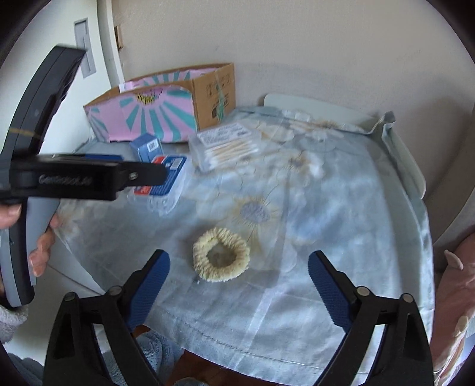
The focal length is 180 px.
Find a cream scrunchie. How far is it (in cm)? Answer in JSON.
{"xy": [207, 271], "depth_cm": 12.5}
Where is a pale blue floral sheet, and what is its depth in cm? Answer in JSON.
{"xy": [337, 192], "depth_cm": 17.6}
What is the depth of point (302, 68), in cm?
24.6
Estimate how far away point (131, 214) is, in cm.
17.2
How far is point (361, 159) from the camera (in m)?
0.213
